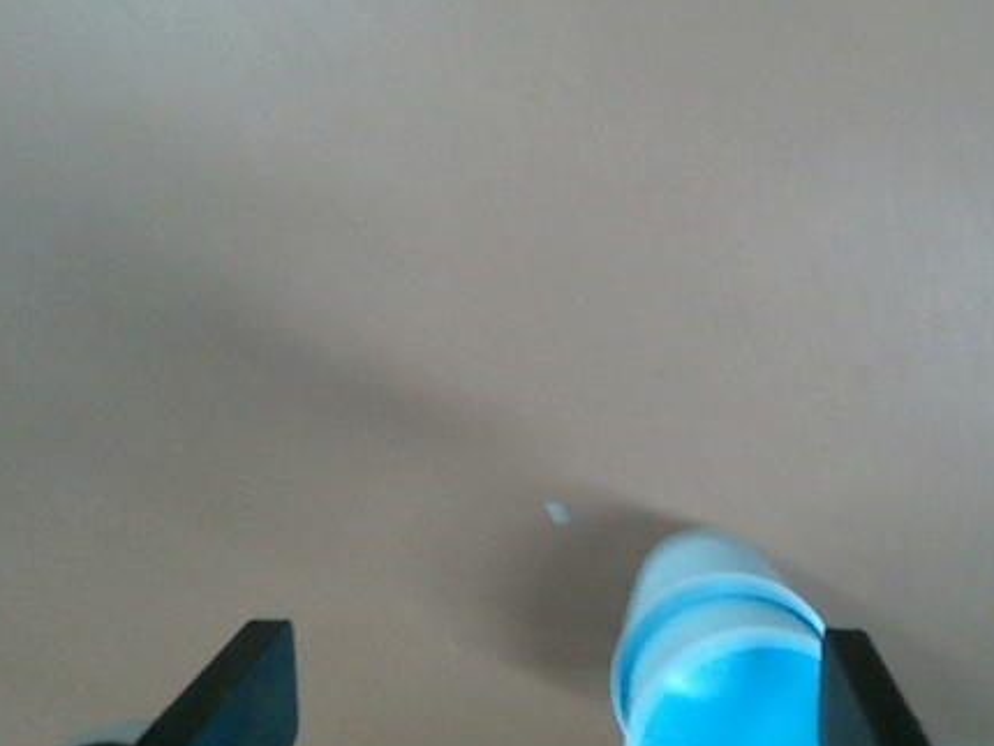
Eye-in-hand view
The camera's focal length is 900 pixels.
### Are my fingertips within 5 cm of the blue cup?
No

